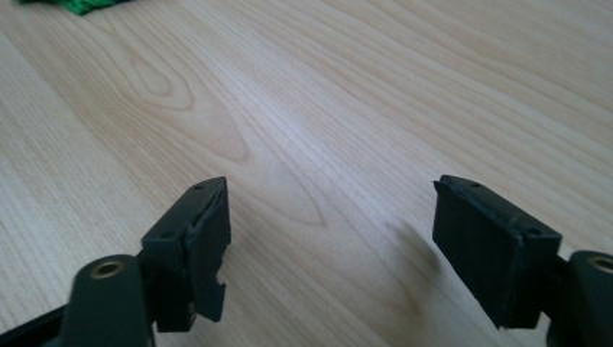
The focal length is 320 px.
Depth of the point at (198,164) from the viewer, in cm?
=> 12.3 cm
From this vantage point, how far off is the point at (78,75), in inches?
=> 5.7 in
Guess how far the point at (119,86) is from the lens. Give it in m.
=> 0.141 m
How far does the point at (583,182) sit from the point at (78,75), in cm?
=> 22.0 cm
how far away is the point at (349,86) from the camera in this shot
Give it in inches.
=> 5.7 in
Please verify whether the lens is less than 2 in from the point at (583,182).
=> no
